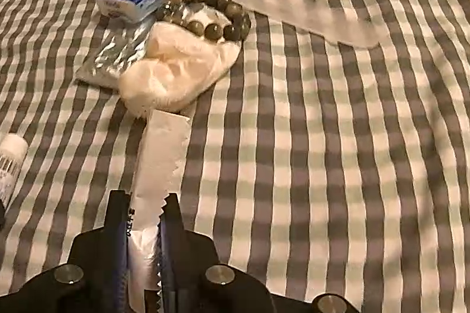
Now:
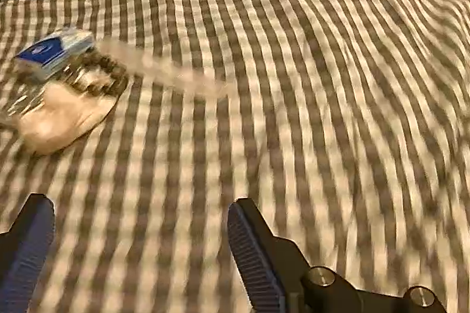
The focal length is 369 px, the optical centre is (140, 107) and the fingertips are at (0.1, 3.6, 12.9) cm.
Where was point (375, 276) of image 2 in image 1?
out of view
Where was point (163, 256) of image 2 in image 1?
[334, 261]
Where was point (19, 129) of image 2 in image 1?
[117, 86]
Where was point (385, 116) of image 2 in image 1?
out of view
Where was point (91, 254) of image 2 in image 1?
[238, 260]
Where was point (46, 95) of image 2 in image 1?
[153, 40]
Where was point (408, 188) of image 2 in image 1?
out of view
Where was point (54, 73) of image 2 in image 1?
[151, 13]
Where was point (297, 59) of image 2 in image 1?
[443, 4]
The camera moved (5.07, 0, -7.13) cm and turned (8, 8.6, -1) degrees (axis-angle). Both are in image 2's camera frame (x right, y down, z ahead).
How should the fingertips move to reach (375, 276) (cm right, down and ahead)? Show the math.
In image 1: out of view, so can't triangulate
Depth by eye ≈ 16.1 cm
Right of the camera ≈ 13.3 cm
Down from the camera ≈ 9.6 cm
Offset = (right, down, depth) - fingertips = (13.3, 9.6, 16.1) - (0.1, 3.6, 12.9) = (13.2, 6.0, 3.2) cm
Between the fingers? no
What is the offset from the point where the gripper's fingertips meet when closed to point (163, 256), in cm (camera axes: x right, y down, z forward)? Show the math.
In image 1: (334, 261)
Lens distortion: too large to triangulate
Depth by eye ≈ 20.8 cm
Right of the camera ≈ 1.4 cm
Down from the camera ≈ 9.0 cm
Offset = (right, down, depth) - fingertips = (1.4, 9.0, 20.8) - (0.1, 3.6, 12.9) = (1.3, 5.4, 7.9) cm
Between the fingers? no
